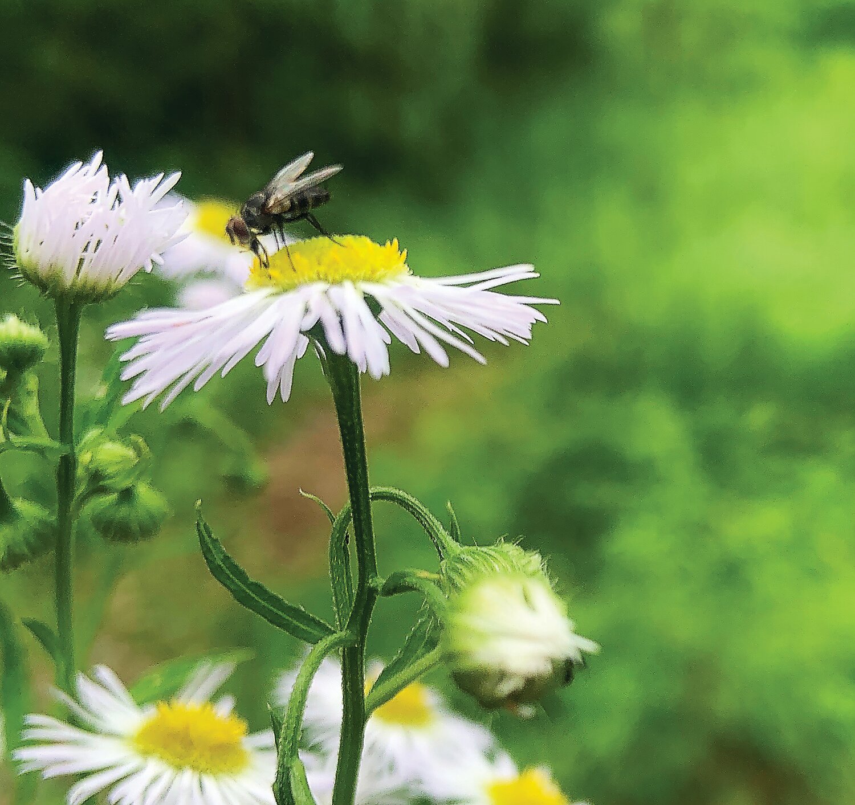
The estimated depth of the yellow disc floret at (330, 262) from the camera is 7.4 centimetres.
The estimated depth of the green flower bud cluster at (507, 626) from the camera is 6.1 centimetres.
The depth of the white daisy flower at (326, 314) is 6.8 centimetres.
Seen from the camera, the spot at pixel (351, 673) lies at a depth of 6.6 centimetres.
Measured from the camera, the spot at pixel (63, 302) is 7.4 centimetres away.
